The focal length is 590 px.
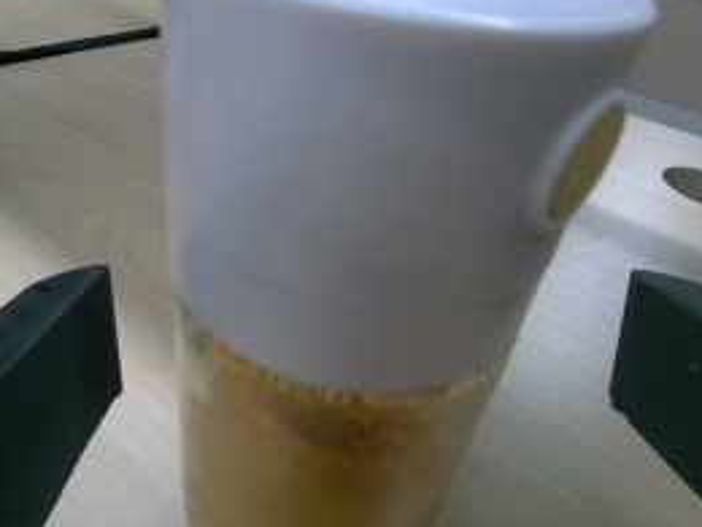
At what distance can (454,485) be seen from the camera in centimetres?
16.9

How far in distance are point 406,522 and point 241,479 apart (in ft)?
0.121

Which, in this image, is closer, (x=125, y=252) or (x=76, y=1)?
(x=125, y=252)

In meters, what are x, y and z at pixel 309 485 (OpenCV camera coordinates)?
(-0.008, 0.040, 0.106)

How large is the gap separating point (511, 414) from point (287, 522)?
0.337 ft

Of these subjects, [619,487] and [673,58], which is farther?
[673,58]

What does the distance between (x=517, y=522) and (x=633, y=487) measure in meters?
0.041

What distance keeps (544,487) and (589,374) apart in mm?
55

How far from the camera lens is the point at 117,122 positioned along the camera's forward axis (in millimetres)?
312

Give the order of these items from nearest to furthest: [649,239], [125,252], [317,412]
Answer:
1. [317,412]
2. [125,252]
3. [649,239]

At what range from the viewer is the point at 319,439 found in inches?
3.93

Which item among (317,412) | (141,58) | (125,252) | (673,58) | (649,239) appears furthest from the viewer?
(673,58)

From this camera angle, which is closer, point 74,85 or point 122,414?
point 122,414

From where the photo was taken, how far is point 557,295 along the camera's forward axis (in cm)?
24.8

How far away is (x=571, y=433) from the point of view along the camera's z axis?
191 mm

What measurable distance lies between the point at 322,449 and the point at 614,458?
0.124 m

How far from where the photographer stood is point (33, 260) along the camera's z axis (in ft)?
0.704

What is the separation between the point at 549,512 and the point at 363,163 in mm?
136

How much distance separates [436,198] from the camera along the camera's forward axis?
0.252 feet

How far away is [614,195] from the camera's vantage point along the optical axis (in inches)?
12.94

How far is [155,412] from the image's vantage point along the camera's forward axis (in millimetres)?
171

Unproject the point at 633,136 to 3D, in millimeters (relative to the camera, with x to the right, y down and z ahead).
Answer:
(188, -85, 404)

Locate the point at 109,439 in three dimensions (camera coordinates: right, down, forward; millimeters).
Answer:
(-68, 50, 162)
